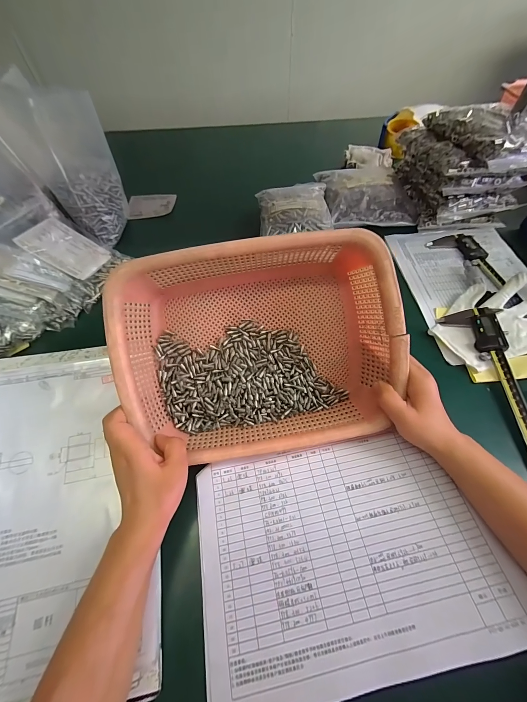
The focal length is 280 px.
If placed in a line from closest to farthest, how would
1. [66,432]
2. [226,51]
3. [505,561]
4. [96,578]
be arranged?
[96,578]
[505,561]
[66,432]
[226,51]

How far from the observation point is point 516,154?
0.439m

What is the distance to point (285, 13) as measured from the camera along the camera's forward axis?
120.8 cm

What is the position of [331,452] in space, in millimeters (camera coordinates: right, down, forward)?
(79, 119, 325)

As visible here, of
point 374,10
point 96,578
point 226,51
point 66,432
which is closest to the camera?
point 96,578

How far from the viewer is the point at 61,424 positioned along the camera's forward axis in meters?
0.327

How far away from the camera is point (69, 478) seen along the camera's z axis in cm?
30.1

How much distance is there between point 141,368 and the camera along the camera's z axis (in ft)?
0.984

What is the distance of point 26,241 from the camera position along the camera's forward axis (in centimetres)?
46.0

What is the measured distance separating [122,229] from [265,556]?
2.078 ft

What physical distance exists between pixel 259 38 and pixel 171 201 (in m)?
1.402

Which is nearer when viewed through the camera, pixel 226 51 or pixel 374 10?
pixel 374 10

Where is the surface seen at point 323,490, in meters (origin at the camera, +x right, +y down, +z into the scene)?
(0.066, 0.153, 0.303)

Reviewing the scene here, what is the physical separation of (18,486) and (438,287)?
2.076 feet

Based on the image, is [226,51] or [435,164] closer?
[435,164]

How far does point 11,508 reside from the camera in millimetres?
285

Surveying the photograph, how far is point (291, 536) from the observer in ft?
0.924

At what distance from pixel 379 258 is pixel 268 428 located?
0.220 meters

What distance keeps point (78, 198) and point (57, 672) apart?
621mm

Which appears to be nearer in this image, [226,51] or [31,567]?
[31,567]

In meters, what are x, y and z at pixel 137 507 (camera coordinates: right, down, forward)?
(-0.112, 0.139, 0.245)

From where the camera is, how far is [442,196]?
0.506 m

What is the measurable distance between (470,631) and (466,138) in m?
0.676
